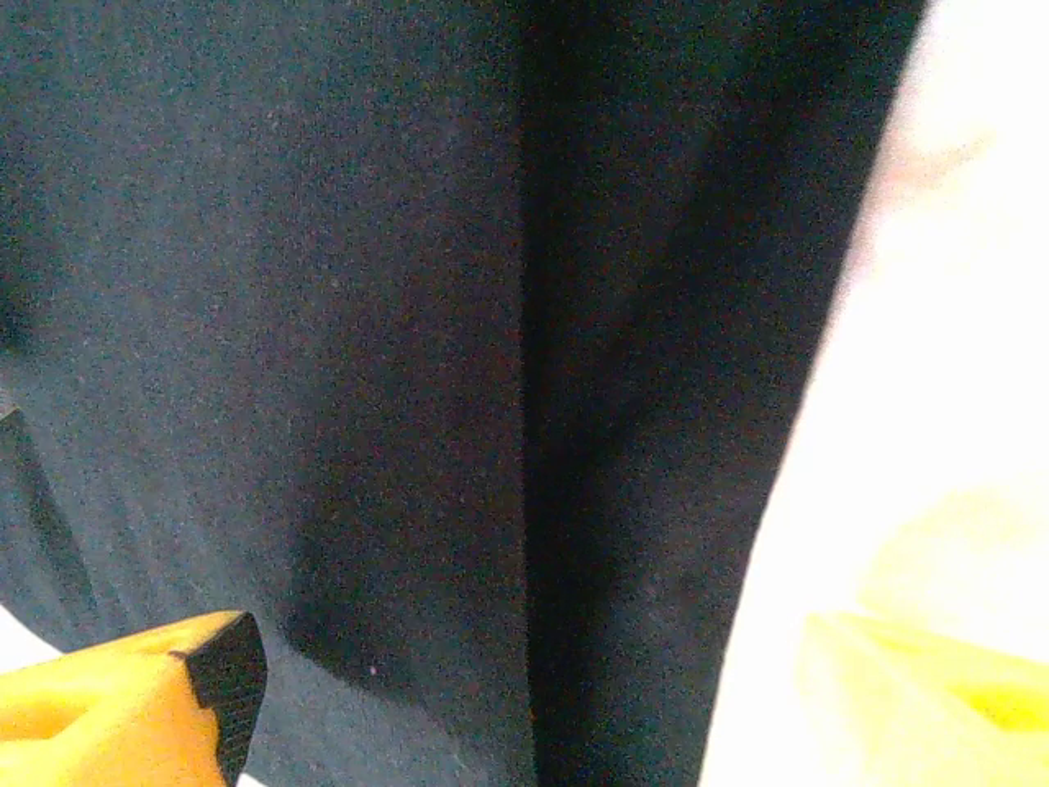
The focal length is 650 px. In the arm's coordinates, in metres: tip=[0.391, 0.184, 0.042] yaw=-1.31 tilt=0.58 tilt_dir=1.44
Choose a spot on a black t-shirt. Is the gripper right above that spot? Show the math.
Black t-shirt: pixel (413, 310)
Spot straight below the gripper: (599, 572)
Gap right in the picture ≈ -0.024 m
Gap up in the picture ≈ 0.047 m
Picture right, in the arm's axes = (cos(yaw), sin(yaw)) = (cos(-1.31), sin(-1.31)) = (0.258, -0.966)
Picture up, in the arm's axes = (-sin(yaw), cos(yaw)) = (0.966, 0.258)
Move = gap right · picture right + gap up · picture up = -0.024 · (0.258, -0.966) + 0.047 · (0.966, 0.258) = (0.039, 0.035) m
Goal = tip + move = (0.391, 0.184) + (0.039, 0.035) = (0.430, 0.219) m
Length of the move = √(0.039² + 0.035²) = 0.052 m
Lined up (within 0.02 m)? 0.052 ≥ 0.02, so no
